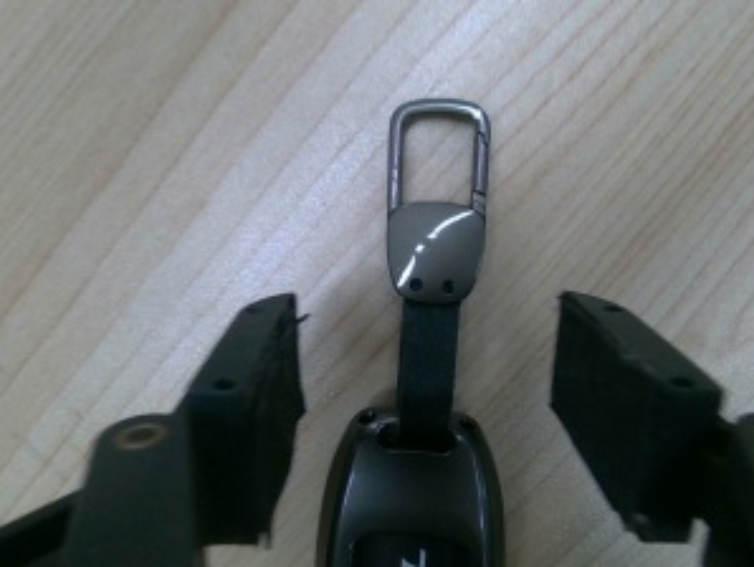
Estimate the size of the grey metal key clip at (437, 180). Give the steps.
True size ≈ 4.3 cm
Edges: (432, 302), (441, 100)
Size in the image = √((441 - 432)² + (302 - 100)²) = 202 px
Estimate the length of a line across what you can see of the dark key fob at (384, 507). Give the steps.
True size ≈ 3.7 cm
Edges: (322, 507), (499, 507)
Size in the image = 499 - 322 = 177 px
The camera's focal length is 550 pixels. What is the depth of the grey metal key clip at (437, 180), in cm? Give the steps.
Distance = focal length · true size / size in the image = 550 · 4.3 / 202 = 11.7 cm
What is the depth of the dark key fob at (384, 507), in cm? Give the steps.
Distance = focal length · true size / size in the image = 550 · 3.7 / 177 = 11.5 cm
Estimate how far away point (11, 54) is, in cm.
12.5
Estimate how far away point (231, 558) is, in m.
0.139
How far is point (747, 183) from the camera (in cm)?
11.6
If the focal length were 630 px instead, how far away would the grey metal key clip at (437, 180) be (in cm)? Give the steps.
Distance = focal length · true size / size in the image = 630 · 4.3 / 202 = 13.4 cm
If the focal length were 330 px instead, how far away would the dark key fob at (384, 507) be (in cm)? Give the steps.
Distance = focal length · true size / size in the image = 330 · 3.7 / 177 = 6.9 cm
